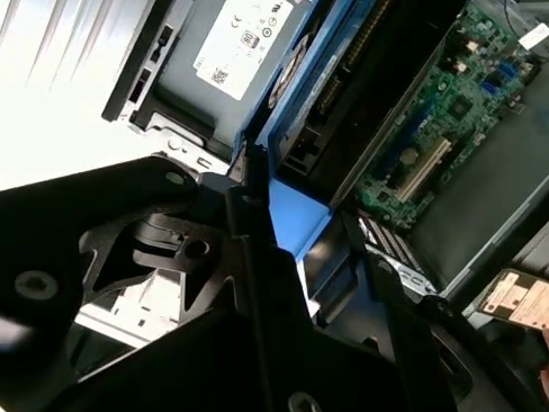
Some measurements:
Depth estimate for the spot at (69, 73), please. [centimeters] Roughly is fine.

48 cm

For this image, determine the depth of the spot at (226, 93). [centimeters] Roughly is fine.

34 cm

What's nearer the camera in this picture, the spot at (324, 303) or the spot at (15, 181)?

the spot at (324, 303)

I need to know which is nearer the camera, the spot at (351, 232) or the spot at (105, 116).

the spot at (351, 232)

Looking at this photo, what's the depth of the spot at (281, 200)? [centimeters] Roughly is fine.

15 cm

